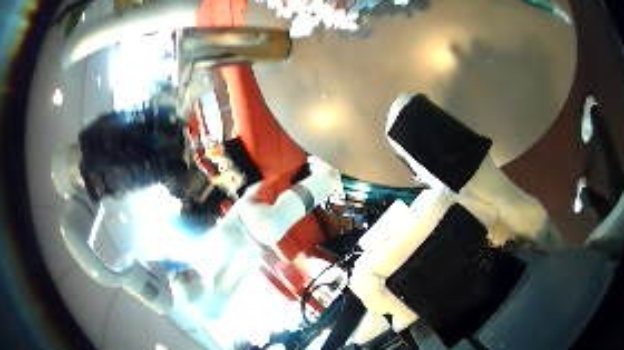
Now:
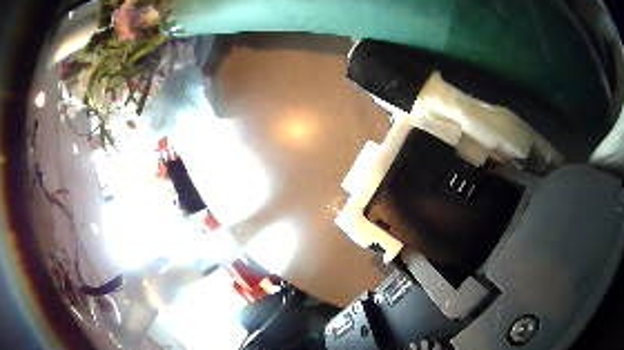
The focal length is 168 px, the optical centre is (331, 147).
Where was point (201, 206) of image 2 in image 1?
[259, 177]
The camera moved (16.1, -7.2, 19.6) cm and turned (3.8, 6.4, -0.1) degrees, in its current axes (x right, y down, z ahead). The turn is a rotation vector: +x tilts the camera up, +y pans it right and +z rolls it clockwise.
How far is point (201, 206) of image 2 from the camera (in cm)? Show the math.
In image 1: (259, 177)
Lens distortion: too large to triangulate
Estimated depth ≈ 80.7 cm
